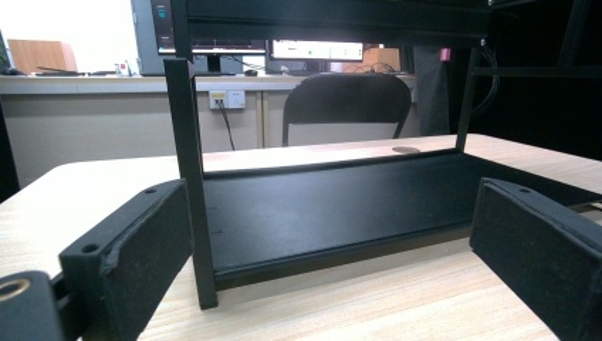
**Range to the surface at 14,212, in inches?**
13.1 inches

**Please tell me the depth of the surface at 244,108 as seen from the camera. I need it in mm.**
1575 millimetres

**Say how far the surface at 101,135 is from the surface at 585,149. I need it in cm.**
195.1 centimetres

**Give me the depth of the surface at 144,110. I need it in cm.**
143.2 centimetres

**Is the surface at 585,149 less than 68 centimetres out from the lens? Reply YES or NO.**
NO

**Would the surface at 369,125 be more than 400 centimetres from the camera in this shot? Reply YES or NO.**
NO

